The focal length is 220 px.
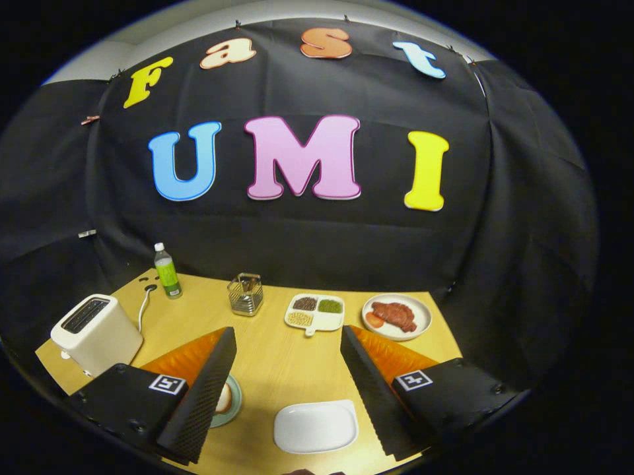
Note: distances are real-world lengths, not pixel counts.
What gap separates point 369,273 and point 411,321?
302 millimetres

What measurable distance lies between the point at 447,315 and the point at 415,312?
0.483 metres

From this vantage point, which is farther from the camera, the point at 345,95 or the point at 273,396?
the point at 345,95

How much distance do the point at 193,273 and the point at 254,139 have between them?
660mm

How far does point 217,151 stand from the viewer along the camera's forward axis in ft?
2.052

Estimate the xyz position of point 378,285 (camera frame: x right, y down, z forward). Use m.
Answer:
(0.237, 0.203, 0.778)

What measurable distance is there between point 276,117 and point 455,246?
834 mm

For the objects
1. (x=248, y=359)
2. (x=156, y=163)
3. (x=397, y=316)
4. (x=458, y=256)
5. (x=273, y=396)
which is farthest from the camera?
(x=458, y=256)

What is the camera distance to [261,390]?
0.995ft

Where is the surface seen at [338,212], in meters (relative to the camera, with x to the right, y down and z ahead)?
(0.070, -0.091, 0.692)

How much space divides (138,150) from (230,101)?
485 millimetres

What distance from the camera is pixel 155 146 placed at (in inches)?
24.13

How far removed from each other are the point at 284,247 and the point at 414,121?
0.686 m

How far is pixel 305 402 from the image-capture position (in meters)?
0.282

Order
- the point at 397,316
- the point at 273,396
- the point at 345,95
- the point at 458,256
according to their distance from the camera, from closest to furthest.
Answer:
the point at 273,396, the point at 397,316, the point at 345,95, the point at 458,256

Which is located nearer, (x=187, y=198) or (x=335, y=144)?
(x=335, y=144)

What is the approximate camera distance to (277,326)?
20.47 inches

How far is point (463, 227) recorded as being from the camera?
2.325ft

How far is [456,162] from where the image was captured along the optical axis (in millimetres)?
628

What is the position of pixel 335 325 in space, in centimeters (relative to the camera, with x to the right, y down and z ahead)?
(5.2, 25.8, 51.3)

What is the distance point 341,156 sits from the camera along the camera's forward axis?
0.625 metres

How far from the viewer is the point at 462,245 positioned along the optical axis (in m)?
0.736
